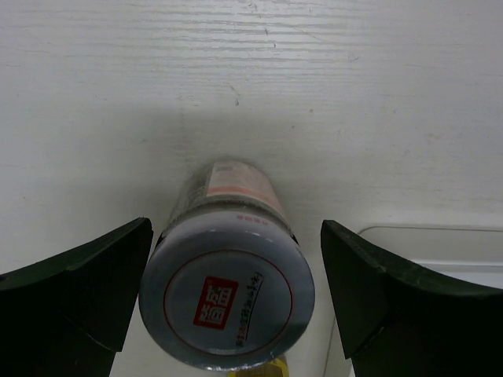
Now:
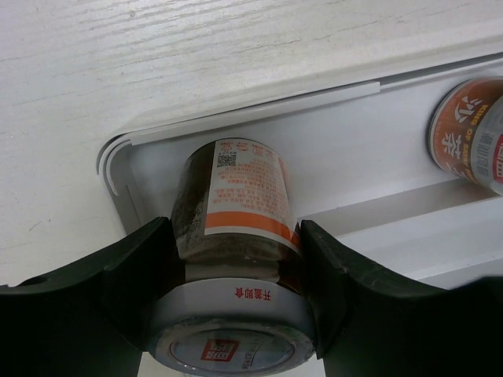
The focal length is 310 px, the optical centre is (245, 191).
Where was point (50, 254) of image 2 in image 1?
hidden
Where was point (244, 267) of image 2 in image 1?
moved
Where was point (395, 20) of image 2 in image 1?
out of view
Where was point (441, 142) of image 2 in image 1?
out of view
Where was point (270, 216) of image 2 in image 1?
moved
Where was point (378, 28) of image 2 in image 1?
out of view
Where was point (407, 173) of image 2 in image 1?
out of view
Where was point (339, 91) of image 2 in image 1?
out of view
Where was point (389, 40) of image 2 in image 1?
out of view
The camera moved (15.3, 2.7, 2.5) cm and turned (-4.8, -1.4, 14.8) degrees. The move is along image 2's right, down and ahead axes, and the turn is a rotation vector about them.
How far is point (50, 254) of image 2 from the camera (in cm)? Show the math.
Same point in image 1: hidden, so can't triangulate
Depth ≈ 20.4 cm
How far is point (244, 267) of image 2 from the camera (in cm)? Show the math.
Same point in image 1: it moved, so can't triangulate
Depth ≈ 9.8 cm
